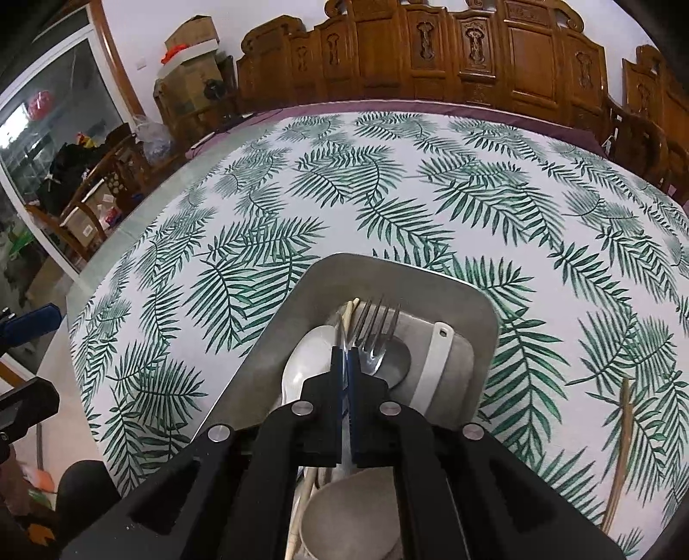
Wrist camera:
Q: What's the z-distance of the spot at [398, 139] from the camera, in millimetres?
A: 399 mm
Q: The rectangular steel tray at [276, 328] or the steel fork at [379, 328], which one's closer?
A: the rectangular steel tray
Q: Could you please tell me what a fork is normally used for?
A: A fork is normally used for picking up and eating food.
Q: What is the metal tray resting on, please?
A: A table covered with a leaf-print cloth.
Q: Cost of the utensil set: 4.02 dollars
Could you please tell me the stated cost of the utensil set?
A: 4.02 dollars
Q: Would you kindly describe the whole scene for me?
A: A metal tray holding a fork, spoons and other utensils sits on a table covered with a green and white patterned cloth, with dark gripper parts in the foreground. Carved wooden furniture stands behind the table, and there are cardboard boxes and a glass door towards the left.
